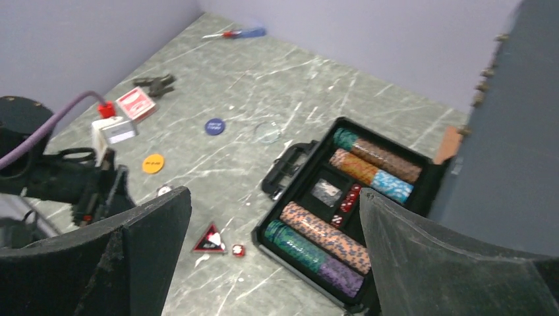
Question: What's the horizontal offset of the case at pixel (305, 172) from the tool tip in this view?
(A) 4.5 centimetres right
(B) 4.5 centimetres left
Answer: (A) 4.5 centimetres right

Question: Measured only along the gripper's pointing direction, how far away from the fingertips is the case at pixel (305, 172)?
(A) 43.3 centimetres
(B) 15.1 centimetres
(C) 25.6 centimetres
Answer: (C) 25.6 centimetres

